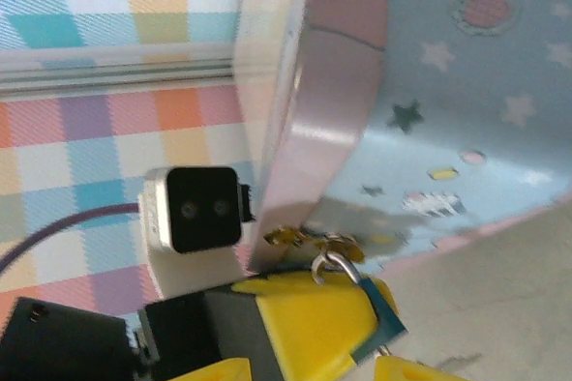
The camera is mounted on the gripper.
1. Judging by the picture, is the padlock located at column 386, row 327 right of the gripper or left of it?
Right.
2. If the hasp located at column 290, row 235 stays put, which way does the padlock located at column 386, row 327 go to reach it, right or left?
Left.
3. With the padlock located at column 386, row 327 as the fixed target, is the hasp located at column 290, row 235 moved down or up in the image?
Down.
